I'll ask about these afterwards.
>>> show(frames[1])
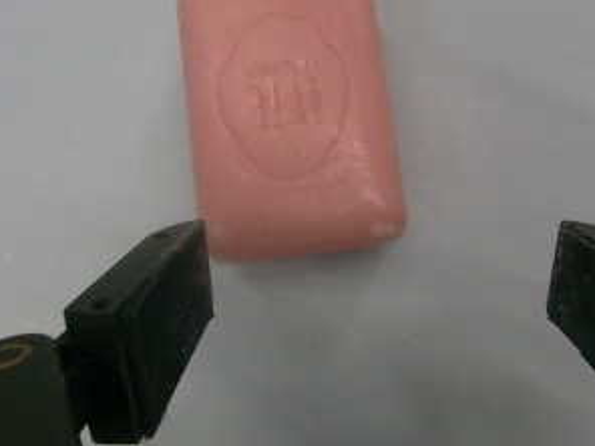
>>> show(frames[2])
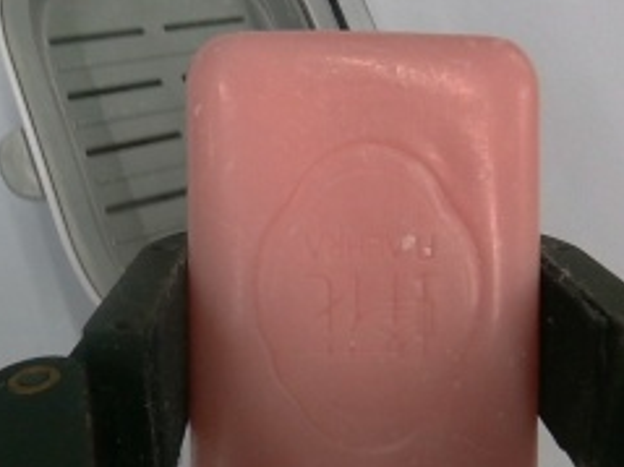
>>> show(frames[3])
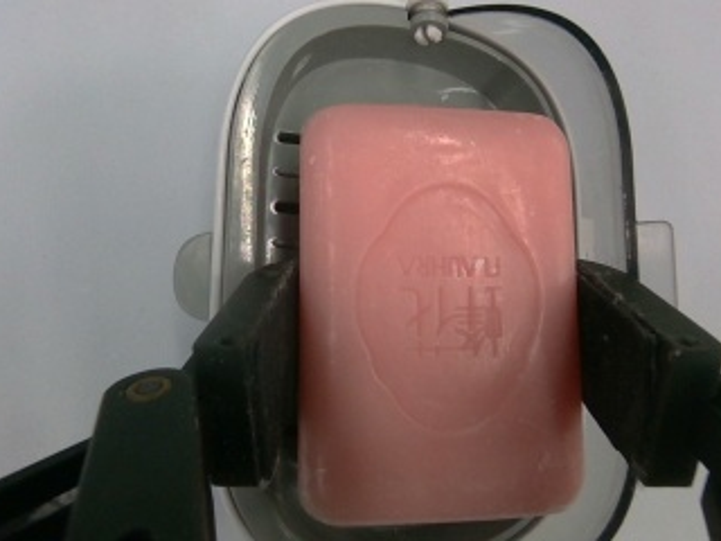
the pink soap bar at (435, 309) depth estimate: 7.7 cm
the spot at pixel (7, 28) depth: 15.5 cm
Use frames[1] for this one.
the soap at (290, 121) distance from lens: 10.9 cm
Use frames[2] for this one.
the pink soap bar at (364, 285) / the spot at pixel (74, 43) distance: 12.1 cm
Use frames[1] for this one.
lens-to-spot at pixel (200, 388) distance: 13.1 cm
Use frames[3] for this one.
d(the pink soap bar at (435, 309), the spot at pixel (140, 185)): 11.2 cm
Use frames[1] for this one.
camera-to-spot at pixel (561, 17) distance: 12.5 cm
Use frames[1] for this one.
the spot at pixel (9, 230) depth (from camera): 14.6 cm
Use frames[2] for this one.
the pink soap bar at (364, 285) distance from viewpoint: 7.7 cm
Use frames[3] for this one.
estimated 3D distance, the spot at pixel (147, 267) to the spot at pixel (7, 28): 8.5 cm
